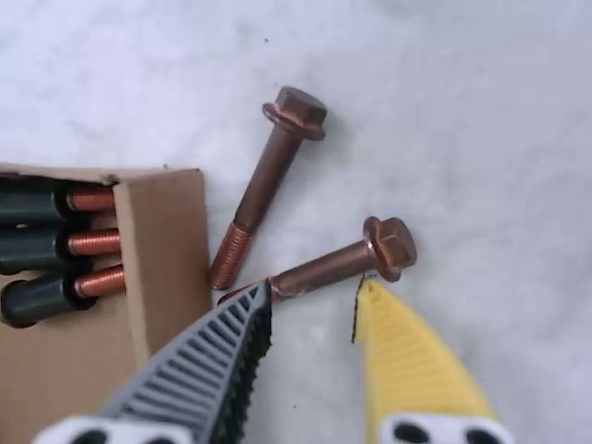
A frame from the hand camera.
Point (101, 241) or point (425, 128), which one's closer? point (425, 128)
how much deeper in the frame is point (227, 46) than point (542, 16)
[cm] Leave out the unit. 2.9
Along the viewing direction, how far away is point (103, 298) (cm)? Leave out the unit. 18.2
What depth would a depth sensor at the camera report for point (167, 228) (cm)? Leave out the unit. 13.2
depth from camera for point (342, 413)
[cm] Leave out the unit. 16.0
